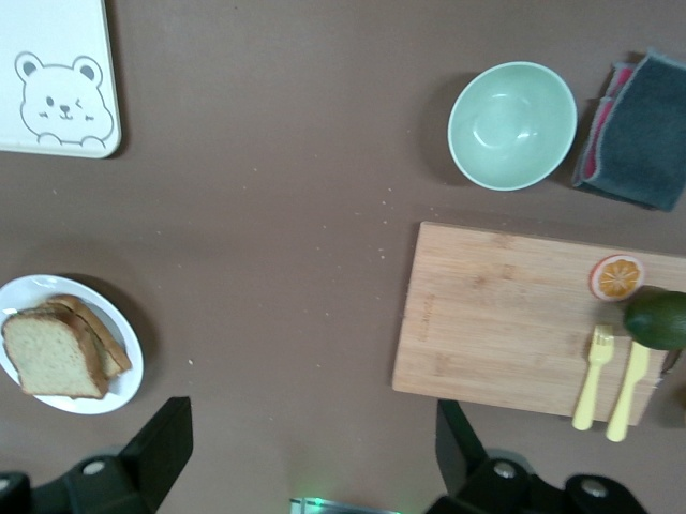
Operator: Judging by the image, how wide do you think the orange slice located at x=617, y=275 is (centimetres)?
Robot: 5.8 centimetres
